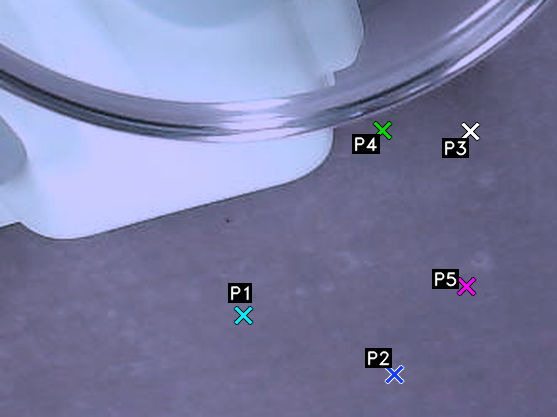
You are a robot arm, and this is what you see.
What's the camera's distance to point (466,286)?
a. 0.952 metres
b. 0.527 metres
b
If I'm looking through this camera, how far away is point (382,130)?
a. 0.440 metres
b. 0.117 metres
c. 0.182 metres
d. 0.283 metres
a
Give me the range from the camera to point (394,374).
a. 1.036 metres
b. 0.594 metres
b
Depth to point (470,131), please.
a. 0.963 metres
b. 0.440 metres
b
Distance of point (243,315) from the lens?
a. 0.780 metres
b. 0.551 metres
b
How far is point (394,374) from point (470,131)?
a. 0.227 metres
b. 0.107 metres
a
